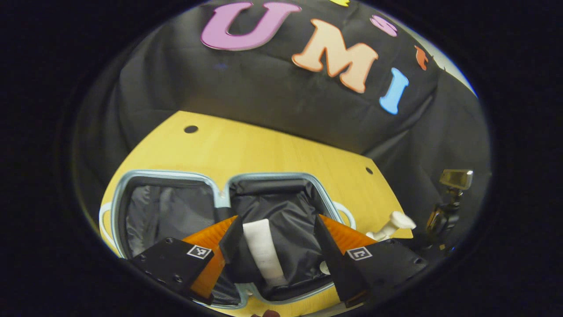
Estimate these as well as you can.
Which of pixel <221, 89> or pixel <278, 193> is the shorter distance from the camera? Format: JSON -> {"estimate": "pixel <278, 193>"}
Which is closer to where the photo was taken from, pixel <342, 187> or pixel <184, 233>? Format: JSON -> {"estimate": "pixel <184, 233>"}
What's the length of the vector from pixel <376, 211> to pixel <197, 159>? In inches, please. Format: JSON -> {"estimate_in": 25.0}
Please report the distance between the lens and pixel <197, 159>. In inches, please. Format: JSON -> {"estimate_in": 13.5}
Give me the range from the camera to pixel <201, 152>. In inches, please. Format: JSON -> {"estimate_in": 14.4}
